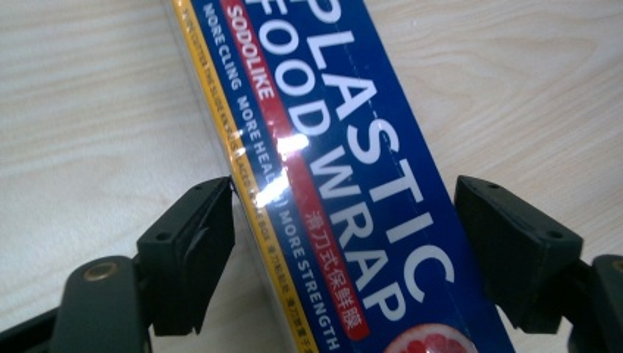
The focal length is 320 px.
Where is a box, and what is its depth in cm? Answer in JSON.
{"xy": [365, 246], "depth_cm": 7.4}
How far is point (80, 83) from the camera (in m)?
0.119
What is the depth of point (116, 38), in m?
0.125
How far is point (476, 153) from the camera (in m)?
0.151
